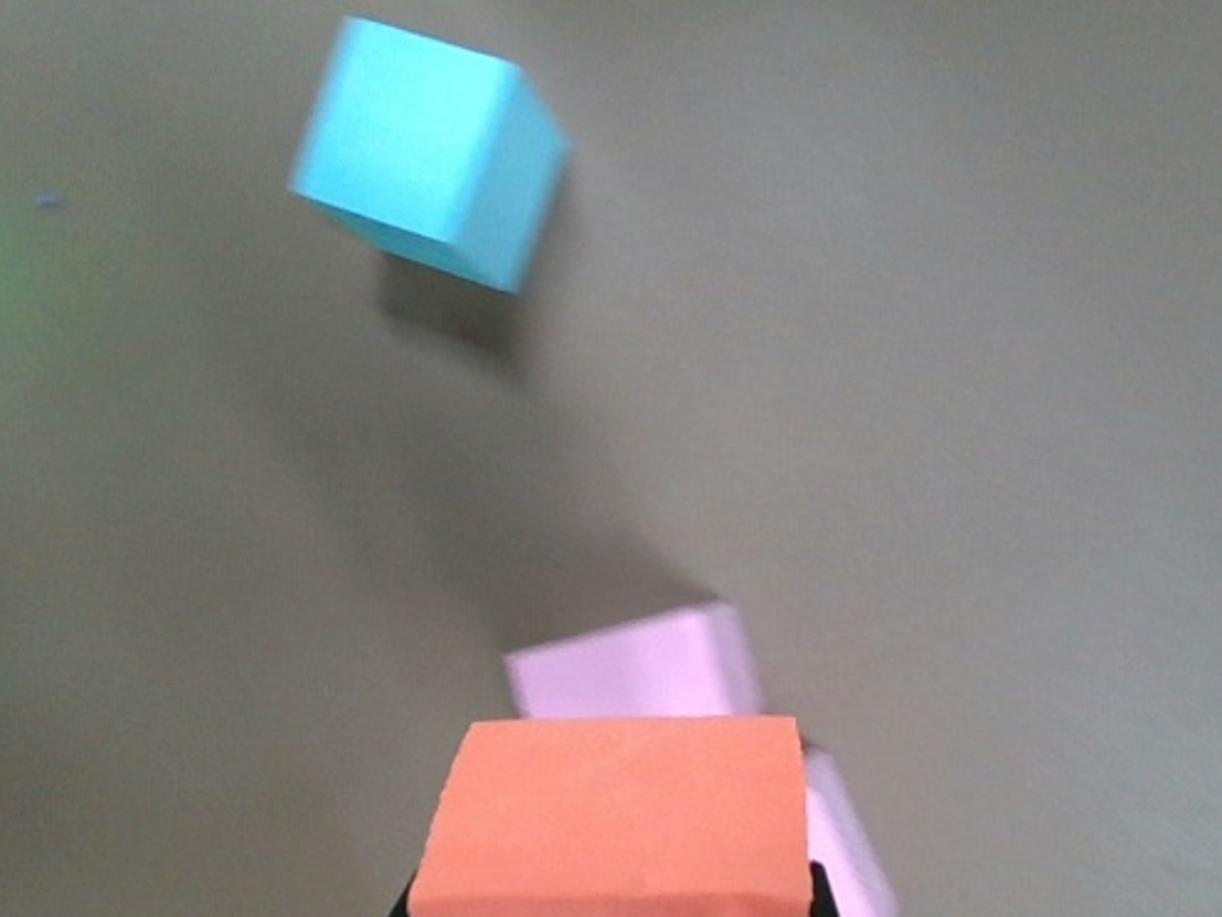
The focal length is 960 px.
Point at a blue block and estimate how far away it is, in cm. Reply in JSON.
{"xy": [434, 149], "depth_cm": 30.5}
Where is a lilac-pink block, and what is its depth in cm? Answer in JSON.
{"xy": [681, 661], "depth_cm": 28.4}
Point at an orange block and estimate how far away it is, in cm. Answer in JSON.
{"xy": [609, 896], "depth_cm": 12.7}
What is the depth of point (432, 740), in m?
0.36
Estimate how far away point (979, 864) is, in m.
0.33
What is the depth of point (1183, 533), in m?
0.32
